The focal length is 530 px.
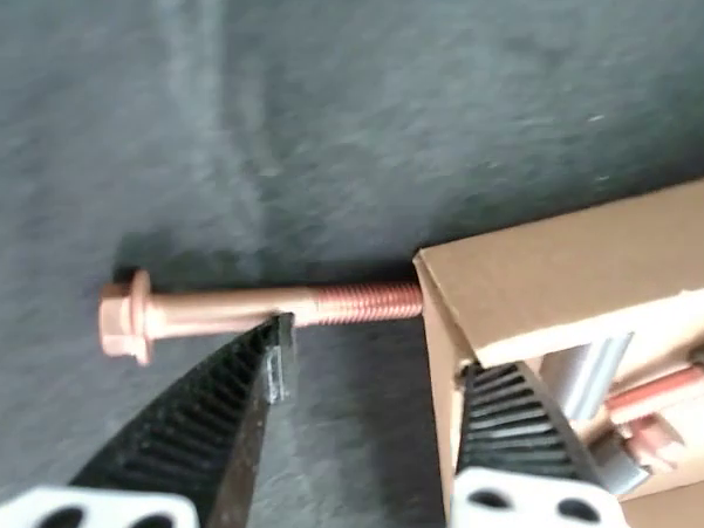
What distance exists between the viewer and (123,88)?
115mm

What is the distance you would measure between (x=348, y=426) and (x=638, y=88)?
127 millimetres

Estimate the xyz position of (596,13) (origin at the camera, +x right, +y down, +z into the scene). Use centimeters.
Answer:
(5.7, -5.8, 12.4)

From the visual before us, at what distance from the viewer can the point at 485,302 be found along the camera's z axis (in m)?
0.13

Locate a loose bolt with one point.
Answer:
[225, 312]

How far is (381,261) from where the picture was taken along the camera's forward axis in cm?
14.4

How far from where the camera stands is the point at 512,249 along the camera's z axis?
142 millimetres

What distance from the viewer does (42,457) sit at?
15.0cm

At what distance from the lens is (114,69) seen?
113mm

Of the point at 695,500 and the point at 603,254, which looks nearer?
the point at 603,254

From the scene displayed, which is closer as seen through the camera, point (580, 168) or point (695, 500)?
point (580, 168)

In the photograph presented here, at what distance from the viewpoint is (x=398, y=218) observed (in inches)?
5.45

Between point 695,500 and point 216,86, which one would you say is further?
point 695,500

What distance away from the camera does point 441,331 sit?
0.14 meters

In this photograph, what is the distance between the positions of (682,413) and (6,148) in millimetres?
240

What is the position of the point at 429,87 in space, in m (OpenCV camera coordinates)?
(0.018, -0.042, 0.125)

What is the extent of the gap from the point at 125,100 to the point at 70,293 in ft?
0.17

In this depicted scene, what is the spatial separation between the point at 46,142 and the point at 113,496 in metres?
0.08
